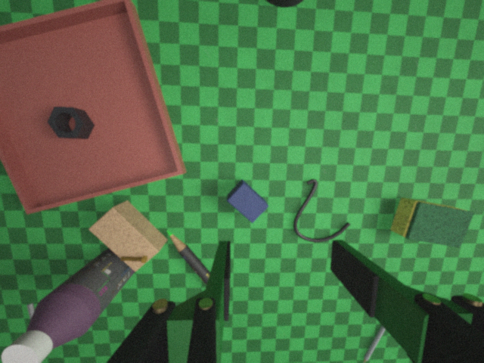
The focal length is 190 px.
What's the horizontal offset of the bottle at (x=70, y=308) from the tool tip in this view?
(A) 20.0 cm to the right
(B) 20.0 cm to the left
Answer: (B) 20.0 cm to the left
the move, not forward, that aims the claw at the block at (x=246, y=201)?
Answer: 1.4 cm to the left, 0.2 cm up.
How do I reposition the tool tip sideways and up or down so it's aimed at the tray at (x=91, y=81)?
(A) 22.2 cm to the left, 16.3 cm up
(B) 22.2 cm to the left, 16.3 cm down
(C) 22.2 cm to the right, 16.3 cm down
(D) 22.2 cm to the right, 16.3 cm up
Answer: (A) 22.2 cm to the left, 16.3 cm up
